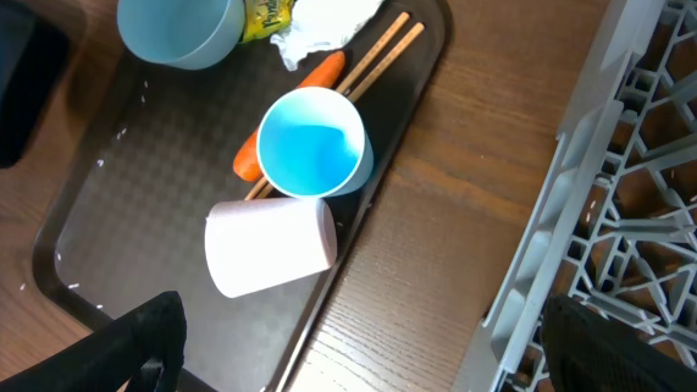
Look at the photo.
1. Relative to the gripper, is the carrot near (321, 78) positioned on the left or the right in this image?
Left
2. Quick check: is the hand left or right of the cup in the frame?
Right
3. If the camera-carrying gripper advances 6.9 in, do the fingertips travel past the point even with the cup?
No
